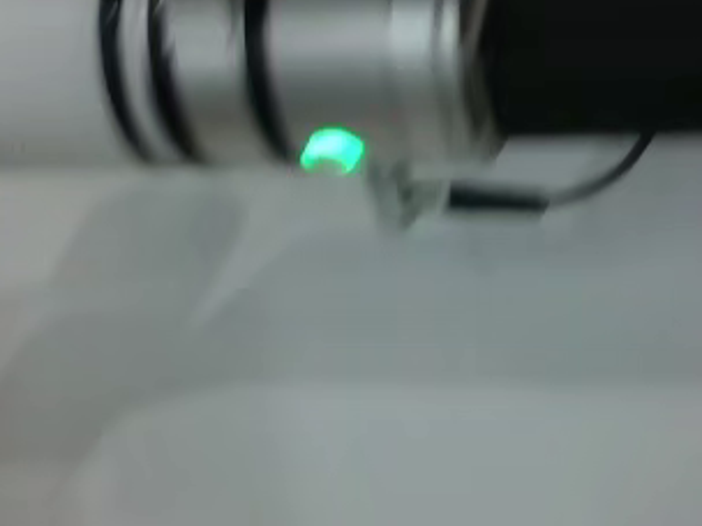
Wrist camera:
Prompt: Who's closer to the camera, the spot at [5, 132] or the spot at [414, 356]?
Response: Should be the spot at [5, 132].

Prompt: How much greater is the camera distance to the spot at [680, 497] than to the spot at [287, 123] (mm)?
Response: I'd say 49 mm.

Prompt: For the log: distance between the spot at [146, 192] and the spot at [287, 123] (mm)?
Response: Straight line: 189 mm.

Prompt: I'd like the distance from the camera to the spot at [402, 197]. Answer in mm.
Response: That's 355 mm.

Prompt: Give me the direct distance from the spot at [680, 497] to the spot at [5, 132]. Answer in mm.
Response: 184 mm

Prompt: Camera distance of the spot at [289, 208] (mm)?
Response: Around 453 mm.

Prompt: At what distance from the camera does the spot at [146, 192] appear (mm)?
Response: Looks like 478 mm.

